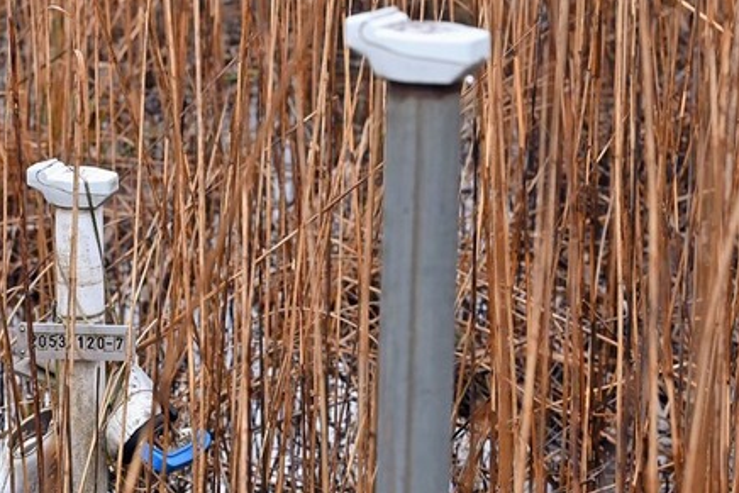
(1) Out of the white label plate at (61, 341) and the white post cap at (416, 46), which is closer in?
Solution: the white post cap
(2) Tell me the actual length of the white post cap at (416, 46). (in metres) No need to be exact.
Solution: about 0.12 metres
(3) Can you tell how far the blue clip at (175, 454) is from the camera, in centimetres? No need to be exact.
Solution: about 312 centimetres
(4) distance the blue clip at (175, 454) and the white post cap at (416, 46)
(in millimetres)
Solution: about 1062 millimetres
